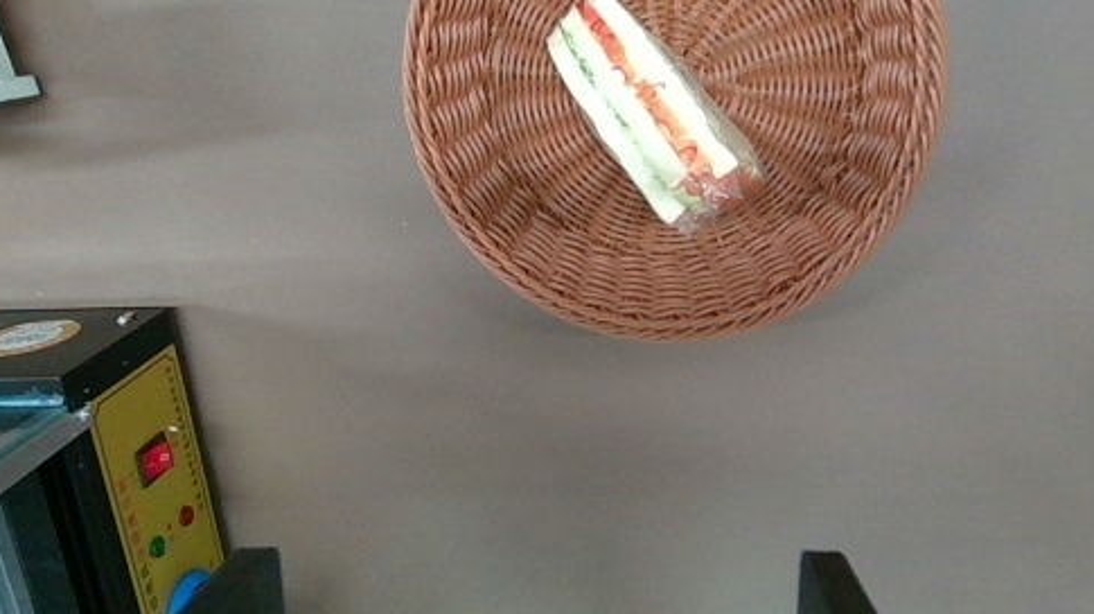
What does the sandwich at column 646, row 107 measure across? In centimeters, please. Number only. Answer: 5.5
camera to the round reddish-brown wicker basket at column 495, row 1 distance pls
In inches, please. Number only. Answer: 19.9
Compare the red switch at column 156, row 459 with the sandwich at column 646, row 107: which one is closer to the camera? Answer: sandwich
